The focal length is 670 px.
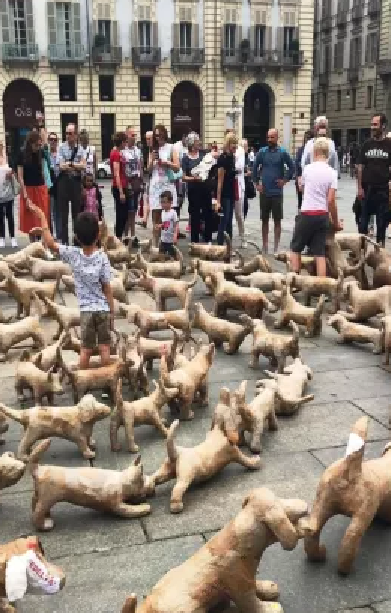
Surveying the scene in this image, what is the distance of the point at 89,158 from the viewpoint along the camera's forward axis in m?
11.2

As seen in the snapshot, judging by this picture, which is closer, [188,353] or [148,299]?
[188,353]

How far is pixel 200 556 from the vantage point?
2.73 meters

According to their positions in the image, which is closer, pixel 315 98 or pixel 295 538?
pixel 295 538

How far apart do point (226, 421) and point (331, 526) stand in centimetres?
86

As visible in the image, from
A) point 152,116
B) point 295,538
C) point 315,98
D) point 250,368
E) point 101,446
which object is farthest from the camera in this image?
point 315,98

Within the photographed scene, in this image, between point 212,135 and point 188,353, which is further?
point 212,135

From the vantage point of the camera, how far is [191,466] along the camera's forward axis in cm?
381

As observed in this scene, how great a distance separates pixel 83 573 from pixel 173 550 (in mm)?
463

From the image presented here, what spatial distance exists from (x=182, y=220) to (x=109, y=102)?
2972 cm

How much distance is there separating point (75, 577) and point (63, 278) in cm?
548

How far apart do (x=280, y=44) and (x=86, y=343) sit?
44766mm

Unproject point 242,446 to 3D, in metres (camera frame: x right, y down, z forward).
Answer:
(0.32, 0.94, 4.45)

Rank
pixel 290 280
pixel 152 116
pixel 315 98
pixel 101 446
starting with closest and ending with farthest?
pixel 101 446, pixel 290 280, pixel 152 116, pixel 315 98

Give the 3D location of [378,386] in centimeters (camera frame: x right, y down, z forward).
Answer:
(154, 68, 567)

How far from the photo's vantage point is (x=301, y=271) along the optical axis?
8359 millimetres

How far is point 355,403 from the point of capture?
17.4ft

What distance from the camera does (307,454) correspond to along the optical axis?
4.39 meters

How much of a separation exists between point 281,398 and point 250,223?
10547mm

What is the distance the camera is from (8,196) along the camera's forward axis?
37.4 ft

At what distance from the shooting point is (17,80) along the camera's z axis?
40972 millimetres

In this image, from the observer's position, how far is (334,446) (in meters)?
4.52

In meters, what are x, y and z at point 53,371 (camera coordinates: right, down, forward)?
(-1.15, 0.53, 5.41)
